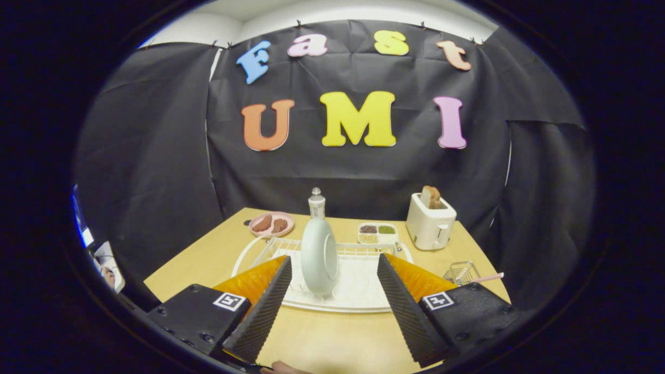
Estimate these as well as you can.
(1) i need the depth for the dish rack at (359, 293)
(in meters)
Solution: Roughly 0.363 meters.
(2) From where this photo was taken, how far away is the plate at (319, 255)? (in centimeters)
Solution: Roughly 31.3 centimeters.
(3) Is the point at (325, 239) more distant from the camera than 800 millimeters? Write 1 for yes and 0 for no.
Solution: 0
